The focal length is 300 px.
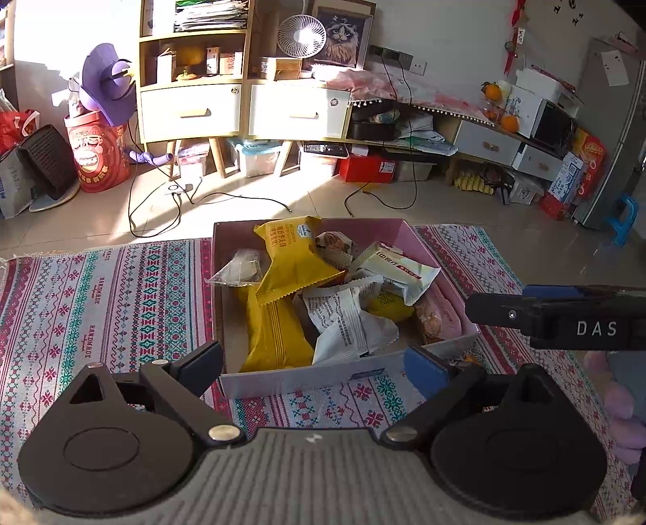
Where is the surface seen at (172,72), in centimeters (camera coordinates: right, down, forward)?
(-49.2, -71.1, 78.3)

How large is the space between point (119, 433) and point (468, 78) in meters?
1.81

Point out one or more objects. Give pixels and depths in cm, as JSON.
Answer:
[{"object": "yellow wafer packet", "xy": [293, 259], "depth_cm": 24.9}, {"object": "patterned rug", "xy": [101, 299], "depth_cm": 28.3}]

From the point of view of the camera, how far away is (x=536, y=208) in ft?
5.08

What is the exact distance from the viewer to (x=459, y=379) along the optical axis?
8.4cm

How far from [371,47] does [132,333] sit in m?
1.40

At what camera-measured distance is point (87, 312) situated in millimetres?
266

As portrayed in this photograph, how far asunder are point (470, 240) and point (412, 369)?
0.43 metres

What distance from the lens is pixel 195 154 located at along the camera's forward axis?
1042 mm

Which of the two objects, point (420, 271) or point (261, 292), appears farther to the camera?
point (420, 271)

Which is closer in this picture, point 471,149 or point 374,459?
point 374,459

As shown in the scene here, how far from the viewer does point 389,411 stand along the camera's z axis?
247 millimetres

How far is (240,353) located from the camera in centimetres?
27.2

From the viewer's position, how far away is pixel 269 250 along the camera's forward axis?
271 millimetres

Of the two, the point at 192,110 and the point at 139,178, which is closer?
the point at 192,110

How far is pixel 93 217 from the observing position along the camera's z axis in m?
0.88

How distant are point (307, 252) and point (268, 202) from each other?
0.86 meters

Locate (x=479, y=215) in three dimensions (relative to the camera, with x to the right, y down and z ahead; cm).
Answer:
(81.0, -29.8, 129.1)
